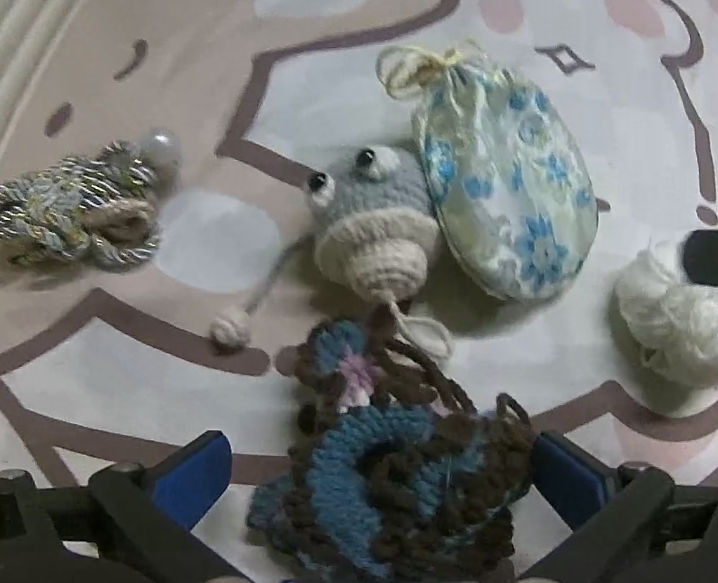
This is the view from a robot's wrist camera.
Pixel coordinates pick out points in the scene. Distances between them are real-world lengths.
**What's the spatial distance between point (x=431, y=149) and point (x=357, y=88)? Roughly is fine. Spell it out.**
nine centimetres

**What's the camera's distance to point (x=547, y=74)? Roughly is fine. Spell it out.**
twenty-six centimetres

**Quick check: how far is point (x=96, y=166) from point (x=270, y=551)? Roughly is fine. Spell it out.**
seventeen centimetres

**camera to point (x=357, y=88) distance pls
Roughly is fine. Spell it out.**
twenty-five centimetres

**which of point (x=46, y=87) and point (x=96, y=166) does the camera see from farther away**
point (x=46, y=87)

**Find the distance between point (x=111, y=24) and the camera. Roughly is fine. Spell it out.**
twenty-eight centimetres

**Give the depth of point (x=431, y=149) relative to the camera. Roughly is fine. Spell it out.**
eighteen centimetres

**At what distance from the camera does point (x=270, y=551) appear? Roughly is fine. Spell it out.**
seventeen centimetres

